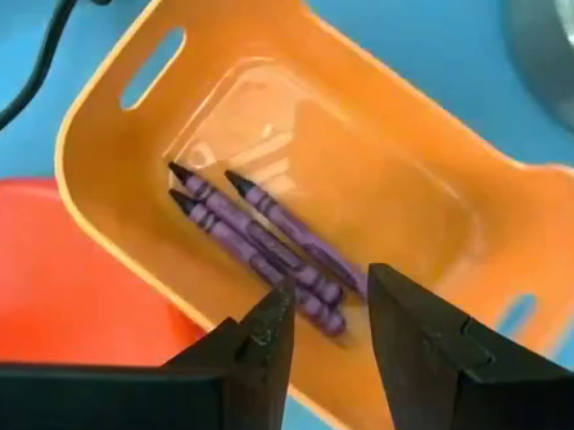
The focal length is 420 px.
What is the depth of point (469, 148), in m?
0.15
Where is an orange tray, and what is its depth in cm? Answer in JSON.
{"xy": [271, 103], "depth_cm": 17.9}
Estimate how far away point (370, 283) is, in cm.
10.0
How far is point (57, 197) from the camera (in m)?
0.16
